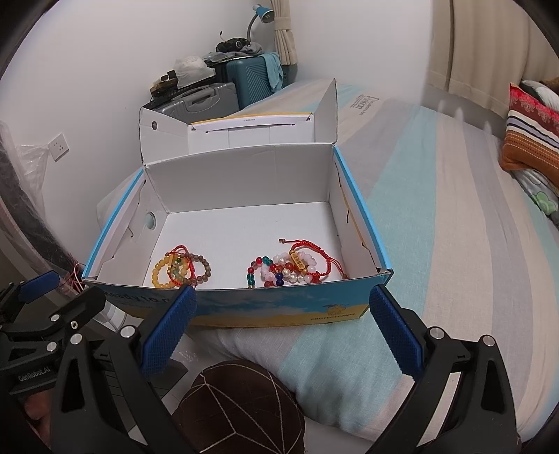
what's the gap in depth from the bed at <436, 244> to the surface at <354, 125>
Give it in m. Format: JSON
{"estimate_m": 0.401}
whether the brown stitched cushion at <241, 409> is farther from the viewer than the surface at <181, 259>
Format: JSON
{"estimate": false}
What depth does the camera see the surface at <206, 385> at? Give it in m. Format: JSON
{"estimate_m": 0.199}
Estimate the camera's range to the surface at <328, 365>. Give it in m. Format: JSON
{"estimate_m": 0.218}
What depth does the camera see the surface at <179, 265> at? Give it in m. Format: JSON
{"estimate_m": 0.307}
